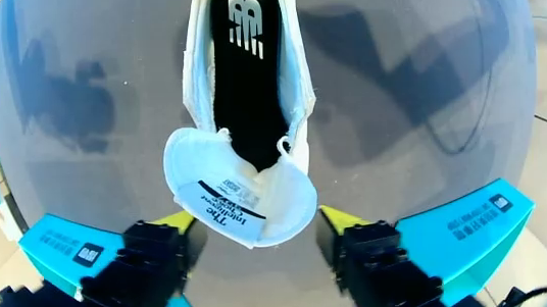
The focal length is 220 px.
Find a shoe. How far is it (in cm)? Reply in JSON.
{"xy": [236, 30], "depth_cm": 17.2}
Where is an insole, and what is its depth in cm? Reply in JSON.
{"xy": [245, 8], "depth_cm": 16.3}
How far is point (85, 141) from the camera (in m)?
0.246
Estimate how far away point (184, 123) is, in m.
0.236
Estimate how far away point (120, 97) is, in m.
0.228
